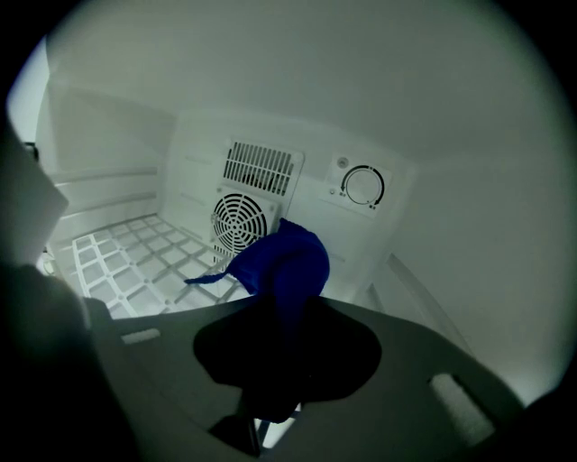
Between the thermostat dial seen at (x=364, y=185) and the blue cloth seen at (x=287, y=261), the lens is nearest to the blue cloth.
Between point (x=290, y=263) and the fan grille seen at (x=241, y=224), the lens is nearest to point (x=290, y=263).
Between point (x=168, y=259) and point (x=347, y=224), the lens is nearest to point (x=347, y=224).
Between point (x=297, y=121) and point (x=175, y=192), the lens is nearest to point (x=297, y=121).
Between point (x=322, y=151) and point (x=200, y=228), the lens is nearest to point (x=322, y=151).
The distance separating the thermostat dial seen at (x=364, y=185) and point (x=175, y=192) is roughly 0.269 m.
